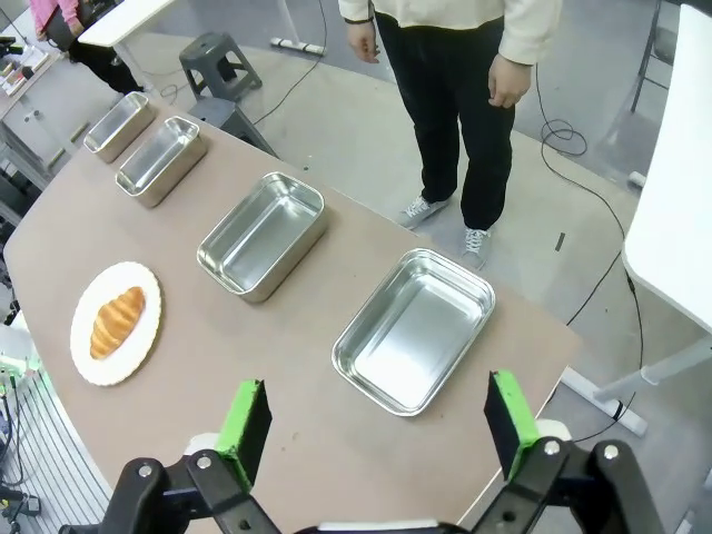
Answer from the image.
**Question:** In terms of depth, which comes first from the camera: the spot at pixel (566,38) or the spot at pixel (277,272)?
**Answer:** The spot at pixel (277,272)

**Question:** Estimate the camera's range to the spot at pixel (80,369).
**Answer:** 0.564 m

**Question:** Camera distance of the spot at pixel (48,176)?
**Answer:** 2.151 m

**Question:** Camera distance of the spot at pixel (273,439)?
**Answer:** 0.477 m

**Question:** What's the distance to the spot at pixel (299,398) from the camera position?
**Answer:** 0.494 m

